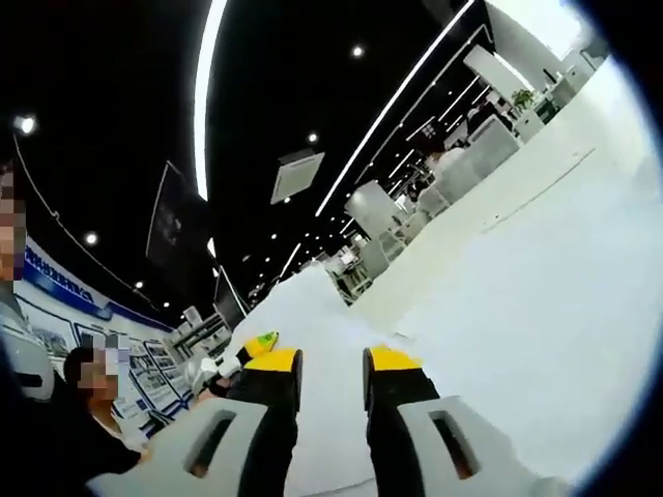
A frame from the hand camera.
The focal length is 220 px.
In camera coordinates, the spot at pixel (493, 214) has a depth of 0.34 m.
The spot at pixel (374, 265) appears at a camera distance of 2.47 m.
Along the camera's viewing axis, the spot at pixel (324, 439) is 0.15 m out.
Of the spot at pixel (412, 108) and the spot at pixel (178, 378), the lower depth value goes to the spot at pixel (178, 378).
